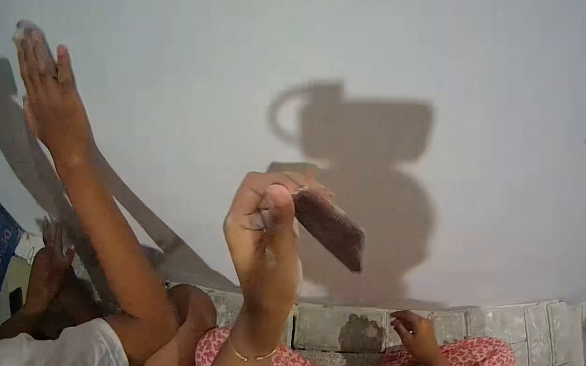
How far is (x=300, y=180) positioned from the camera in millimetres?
193

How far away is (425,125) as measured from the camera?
232mm

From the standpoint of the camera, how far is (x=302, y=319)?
2.007ft

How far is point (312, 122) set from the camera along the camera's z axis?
25.1 centimetres

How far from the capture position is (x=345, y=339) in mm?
569

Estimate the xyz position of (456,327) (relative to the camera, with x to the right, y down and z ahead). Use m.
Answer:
(0.404, 0.367, 0.565)

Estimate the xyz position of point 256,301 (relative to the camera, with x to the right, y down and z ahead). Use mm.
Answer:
(-30, 92, 209)

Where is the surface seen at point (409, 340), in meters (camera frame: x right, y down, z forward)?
(0.207, 0.293, 0.437)

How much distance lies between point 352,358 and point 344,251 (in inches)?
19.13

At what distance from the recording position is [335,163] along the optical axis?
0.28m

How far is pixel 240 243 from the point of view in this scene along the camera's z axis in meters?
0.20

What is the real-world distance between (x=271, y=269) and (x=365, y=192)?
0.528 feet

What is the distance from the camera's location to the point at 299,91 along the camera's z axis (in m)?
0.23

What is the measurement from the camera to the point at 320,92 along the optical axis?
0.756ft
